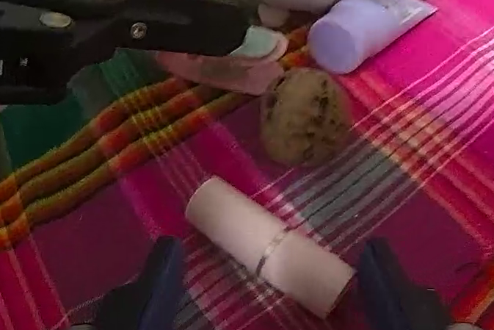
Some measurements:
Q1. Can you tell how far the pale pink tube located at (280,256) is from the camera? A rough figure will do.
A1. 0.12 m.

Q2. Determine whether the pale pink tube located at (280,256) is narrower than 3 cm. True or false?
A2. True.

